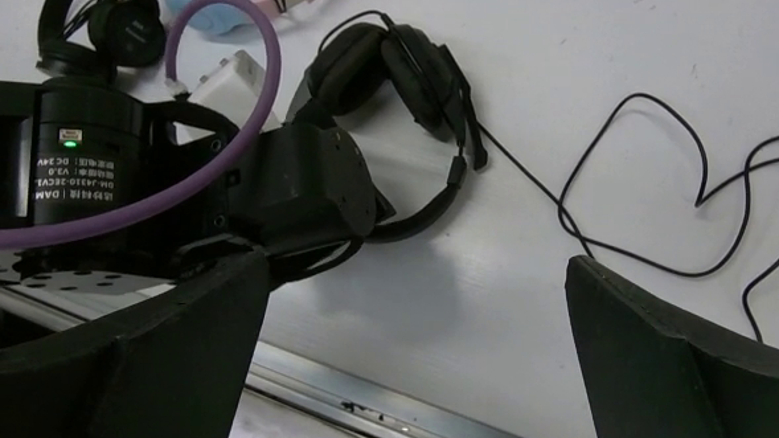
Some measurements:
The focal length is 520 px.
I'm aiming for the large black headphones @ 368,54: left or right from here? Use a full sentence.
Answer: For alignment with the large black headphones @ 368,54, the direction of travel is left.
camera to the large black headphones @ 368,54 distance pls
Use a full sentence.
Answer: The z-distance from the camera to the large black headphones @ 368,54 is 43.8 cm.
